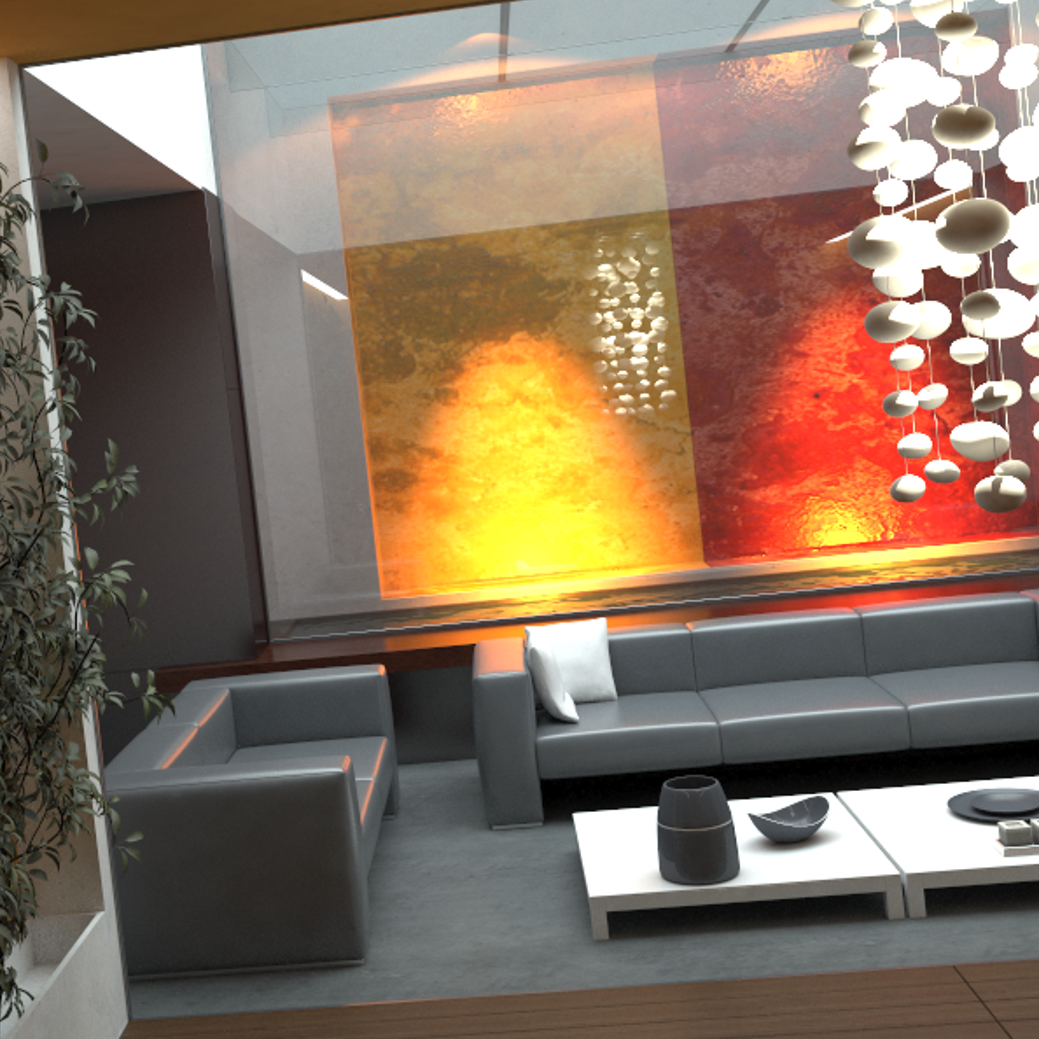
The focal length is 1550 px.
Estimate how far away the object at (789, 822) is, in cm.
548.3
